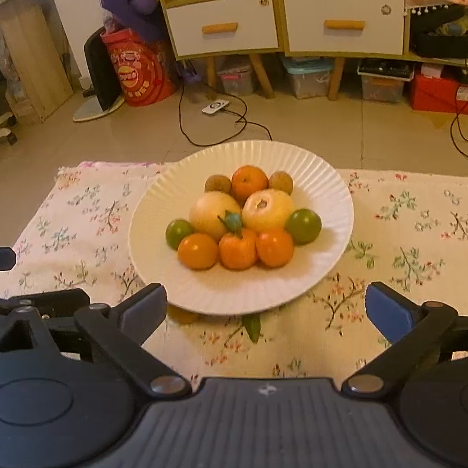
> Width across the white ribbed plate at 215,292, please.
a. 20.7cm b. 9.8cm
a
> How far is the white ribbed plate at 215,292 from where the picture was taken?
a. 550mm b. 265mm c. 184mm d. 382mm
b
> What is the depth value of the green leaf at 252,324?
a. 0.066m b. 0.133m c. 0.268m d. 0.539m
c
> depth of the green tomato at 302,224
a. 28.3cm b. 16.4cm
a
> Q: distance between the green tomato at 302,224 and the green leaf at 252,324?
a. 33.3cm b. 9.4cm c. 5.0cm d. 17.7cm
b
